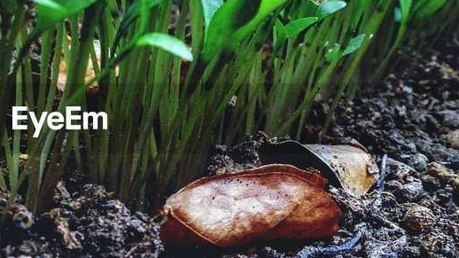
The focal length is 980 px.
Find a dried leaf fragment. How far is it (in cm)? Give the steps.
Pixel: (251, 207)
Edge pixels: (167, 217), (332, 199)
Span in the image = √((332 − 167)² + (217 − 199)²) = 166 px
Actual span ≈ 2.4 cm
Depth = focal length × actual span ÷ span in the image = 980 × 2.4 ÷ 166 = 14.2 cm
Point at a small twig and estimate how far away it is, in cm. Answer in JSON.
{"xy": [325, 251], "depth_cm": 14.0}
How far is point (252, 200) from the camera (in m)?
0.140
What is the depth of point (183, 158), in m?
0.145
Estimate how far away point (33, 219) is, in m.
0.131
